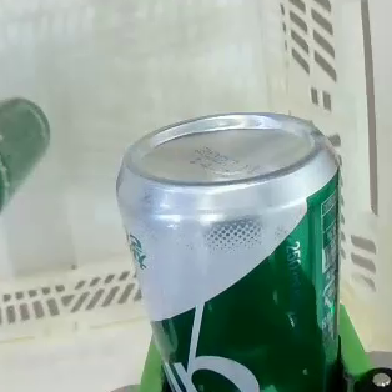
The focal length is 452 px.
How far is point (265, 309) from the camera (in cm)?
8.7
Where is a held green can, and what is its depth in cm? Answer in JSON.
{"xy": [237, 265], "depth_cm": 8.3}
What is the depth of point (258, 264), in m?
0.08
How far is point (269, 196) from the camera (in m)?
0.08
